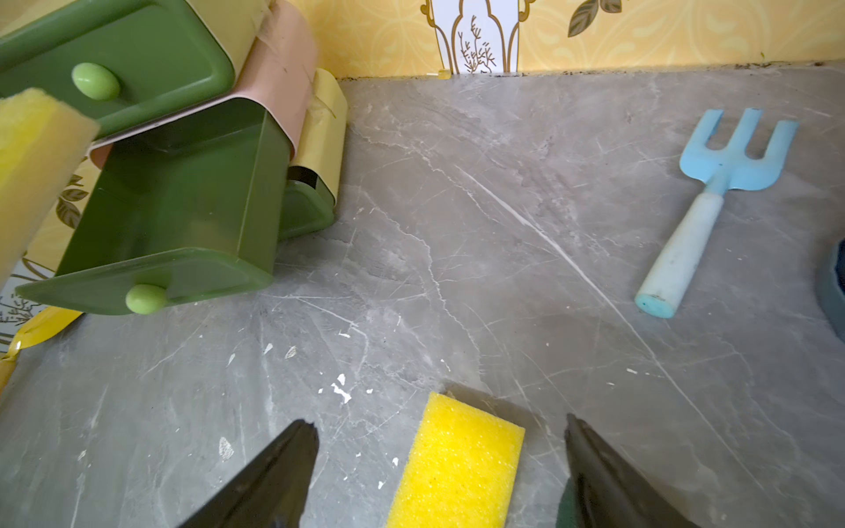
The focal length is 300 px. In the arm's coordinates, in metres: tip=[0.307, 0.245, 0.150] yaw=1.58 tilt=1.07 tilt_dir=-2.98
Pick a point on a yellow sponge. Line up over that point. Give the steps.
Yellow sponge: at (456, 486)
Spot straight below the gripper: (483, 457)
Gap right in the image ≈ -0.019 m
Gap up in the image ≈ -0.015 m
Image right, in the arm's axes = (cos(yaw), sin(yaw)) = (cos(1.58), sin(1.58)) = (-0.009, 1.000)
Image up, in the arm's axes = (-sin(yaw), cos(yaw)) = (-1.000, -0.009)
Move = gap right × image right + gap up × image up = -0.019 × (-0.009, 1.000) + (-0.015) × (-1.000, -0.009) = (0.015, -0.019) m
Target = tip + move = (0.307, 0.245) + (0.015, -0.019) = (0.322, 0.226) m
Distance to move = √(0.015² + (-0.019)²) = 0.024 m
Lined up to begin with (within 0.02 m)? 0.024 ≥ 0.02, so no
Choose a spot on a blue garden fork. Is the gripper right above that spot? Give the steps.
Blue garden fork: at (726, 169)
Spot straight below the gripper: (483, 457)
Gap right in the image ≈ 0.213 m
Gap up in the image ≈ 0.185 m
Image right, in the arm's axes = (cos(yaw), sin(yaw)) = (cos(1.58), sin(1.58)) = (-0.009, 1.000)
Image up, in the arm's axes = (-sin(yaw), cos(yaw)) = (-1.000, -0.009)
Move = gap right × image right + gap up × image up = 0.213 × (-0.009, 1.000) + 0.185 × (-1.000, -0.009) = (-0.187, 0.211) m
Target = tip + move = (0.307, 0.245) + (-0.187, 0.211) = (0.120, 0.456) m
Distance to move = √((-0.187)² + 0.211²) = 0.282 m
Lined up (within 0.02 m)? 0.282 ≥ 0.02, so no
